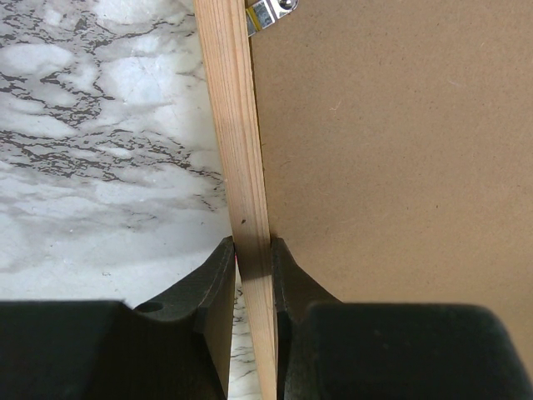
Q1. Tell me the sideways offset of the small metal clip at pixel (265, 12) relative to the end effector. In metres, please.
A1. 0.005 right

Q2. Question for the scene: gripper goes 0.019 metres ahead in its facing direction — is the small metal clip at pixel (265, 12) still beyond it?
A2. yep

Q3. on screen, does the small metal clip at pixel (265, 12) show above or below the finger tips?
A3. above

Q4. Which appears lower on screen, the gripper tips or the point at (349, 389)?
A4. the point at (349, 389)

